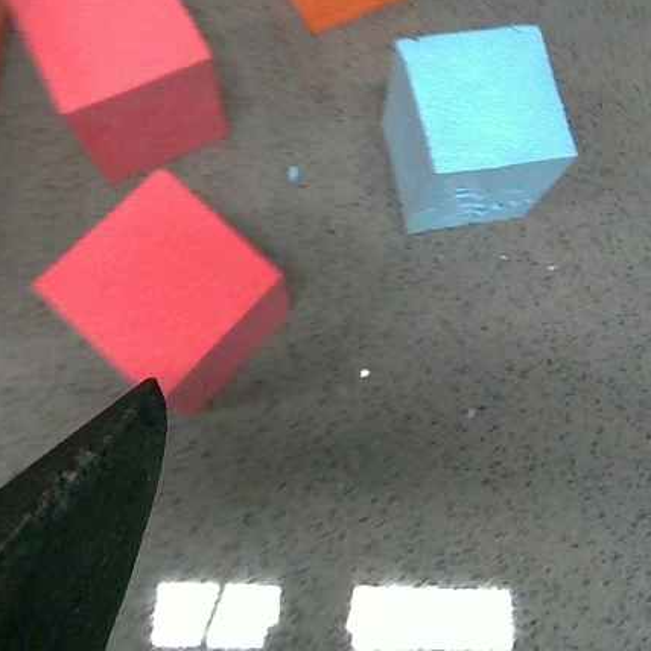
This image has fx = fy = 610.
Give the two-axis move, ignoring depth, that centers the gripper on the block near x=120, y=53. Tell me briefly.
Approximately 0.10 m to the left and 0.03 m up.
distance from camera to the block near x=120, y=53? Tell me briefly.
0.23 m from the camera.
